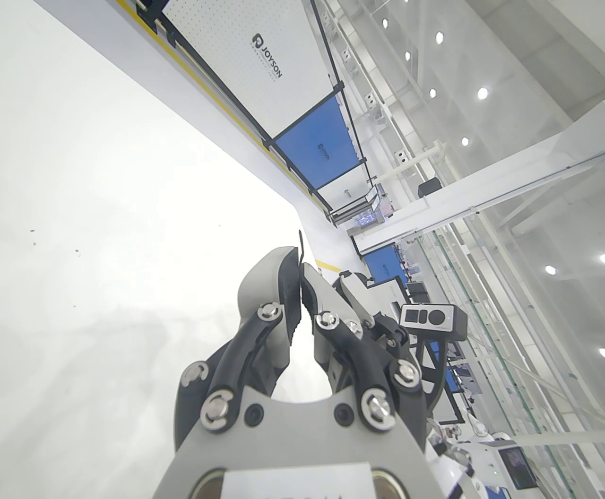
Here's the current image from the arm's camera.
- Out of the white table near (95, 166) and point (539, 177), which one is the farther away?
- Point (539, 177)
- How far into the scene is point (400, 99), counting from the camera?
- Around 13.5 feet
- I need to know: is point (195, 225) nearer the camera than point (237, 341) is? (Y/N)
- N
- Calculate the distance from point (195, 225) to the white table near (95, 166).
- Around 0.4 feet
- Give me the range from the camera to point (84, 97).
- Around 0.8 feet
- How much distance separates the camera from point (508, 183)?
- Around 7.6 feet
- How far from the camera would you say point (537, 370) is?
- Around 12.0 feet
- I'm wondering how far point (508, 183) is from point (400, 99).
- Around 9.5 feet
